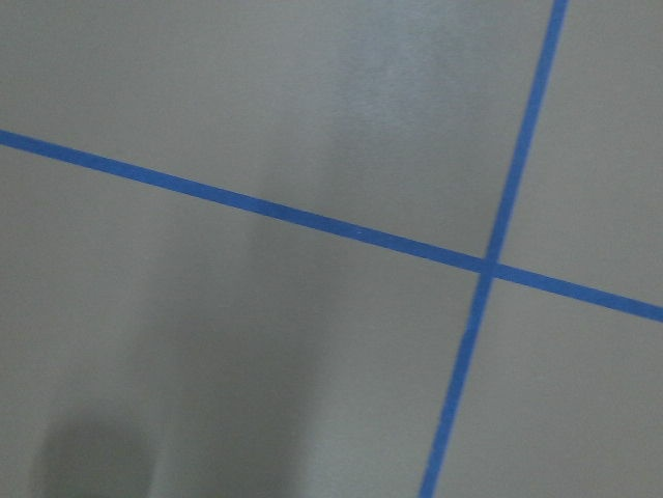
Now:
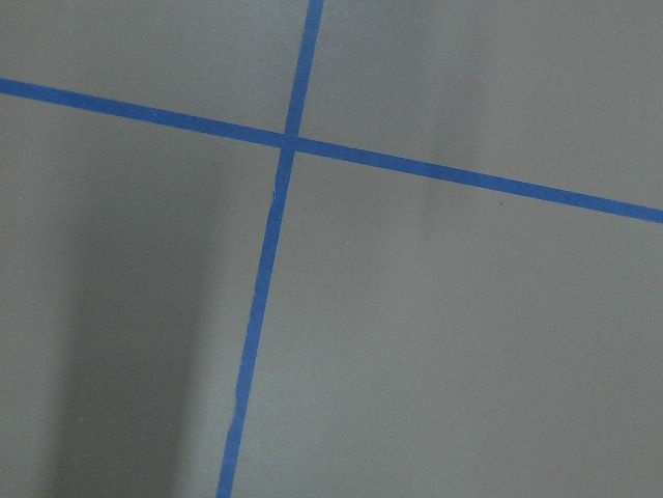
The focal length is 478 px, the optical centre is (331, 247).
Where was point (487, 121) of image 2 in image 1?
out of view
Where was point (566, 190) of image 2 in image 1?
out of view
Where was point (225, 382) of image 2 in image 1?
out of view
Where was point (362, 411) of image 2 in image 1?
out of view
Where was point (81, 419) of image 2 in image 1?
out of view
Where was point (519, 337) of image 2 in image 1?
out of view
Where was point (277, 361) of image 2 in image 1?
out of view
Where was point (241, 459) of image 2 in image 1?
out of view
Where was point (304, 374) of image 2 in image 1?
out of view
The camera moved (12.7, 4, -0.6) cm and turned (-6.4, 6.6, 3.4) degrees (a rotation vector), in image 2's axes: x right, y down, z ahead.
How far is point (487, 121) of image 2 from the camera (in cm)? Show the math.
Same point in image 1: out of view, so can't triangulate
Depth by eye ≈ 35.2 cm
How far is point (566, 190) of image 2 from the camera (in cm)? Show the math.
Same point in image 1: out of view, so can't triangulate
Depth by eye ≈ 36.0 cm
